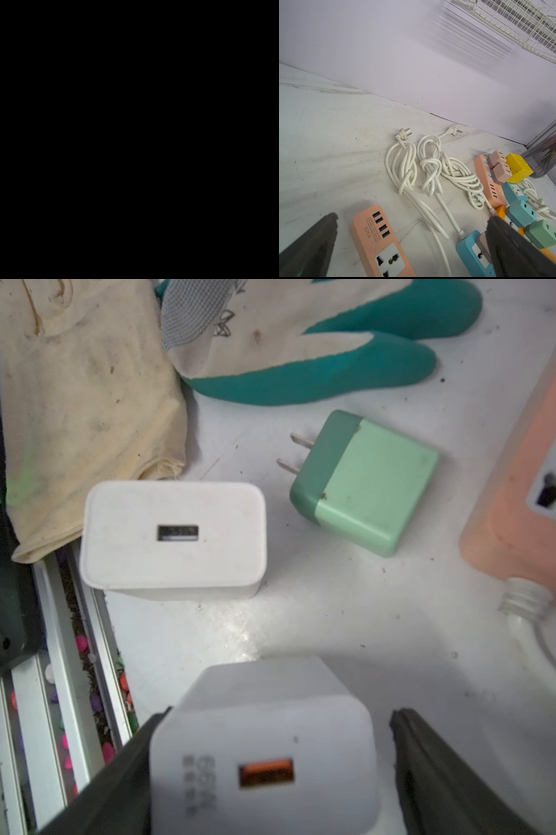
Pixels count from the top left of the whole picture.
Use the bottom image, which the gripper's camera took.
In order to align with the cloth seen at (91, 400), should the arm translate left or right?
left
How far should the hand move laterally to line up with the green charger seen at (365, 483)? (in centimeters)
3.1 centimeters right
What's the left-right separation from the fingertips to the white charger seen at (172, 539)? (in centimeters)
3.3 centimeters left
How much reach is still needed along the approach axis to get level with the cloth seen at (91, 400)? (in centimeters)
about 15.1 centimeters
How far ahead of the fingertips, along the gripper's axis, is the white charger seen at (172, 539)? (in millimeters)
about 23 millimeters
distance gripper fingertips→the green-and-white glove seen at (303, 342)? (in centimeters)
about 14.4 centimeters
